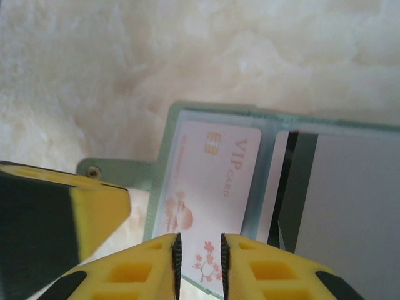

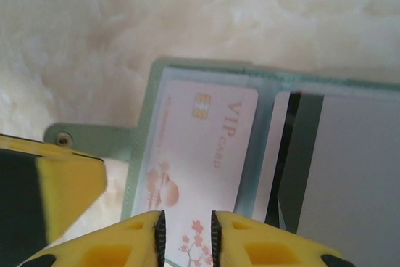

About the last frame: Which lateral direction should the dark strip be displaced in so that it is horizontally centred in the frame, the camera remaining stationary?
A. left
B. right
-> A
